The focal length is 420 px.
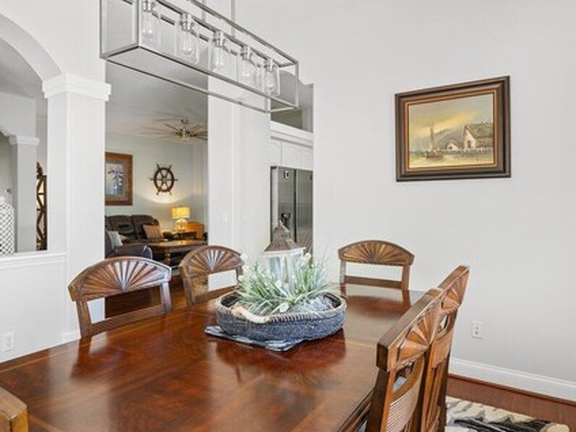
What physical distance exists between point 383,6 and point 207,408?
3.29m

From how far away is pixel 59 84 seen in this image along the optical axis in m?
2.98

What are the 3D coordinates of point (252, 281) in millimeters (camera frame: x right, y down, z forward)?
(-128, 233, 1477)

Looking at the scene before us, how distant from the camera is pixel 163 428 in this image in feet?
2.81

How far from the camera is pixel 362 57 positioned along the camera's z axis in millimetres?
3422

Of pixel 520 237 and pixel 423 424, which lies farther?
pixel 520 237

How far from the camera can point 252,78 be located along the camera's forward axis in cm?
195

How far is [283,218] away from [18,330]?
276 centimetres

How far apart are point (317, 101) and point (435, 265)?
1676 millimetres

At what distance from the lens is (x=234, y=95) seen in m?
4.11

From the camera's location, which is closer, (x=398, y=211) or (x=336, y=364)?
(x=336, y=364)

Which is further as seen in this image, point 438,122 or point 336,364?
point 438,122

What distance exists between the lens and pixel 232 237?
13.3 feet

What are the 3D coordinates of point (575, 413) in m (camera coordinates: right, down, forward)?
(1.68, 1.16, 2.46)

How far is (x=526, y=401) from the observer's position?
2613 millimetres

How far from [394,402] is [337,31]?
10.8ft

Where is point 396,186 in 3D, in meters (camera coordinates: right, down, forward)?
(0.83, -0.22, 3.26)

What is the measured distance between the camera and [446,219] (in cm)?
305

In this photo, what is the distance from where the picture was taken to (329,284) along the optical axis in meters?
1.65

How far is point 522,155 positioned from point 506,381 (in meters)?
1.50

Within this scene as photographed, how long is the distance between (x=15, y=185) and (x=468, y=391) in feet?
21.5

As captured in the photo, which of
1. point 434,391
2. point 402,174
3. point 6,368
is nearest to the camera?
point 6,368

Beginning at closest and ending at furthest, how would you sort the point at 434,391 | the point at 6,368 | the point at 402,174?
the point at 6,368, the point at 434,391, the point at 402,174
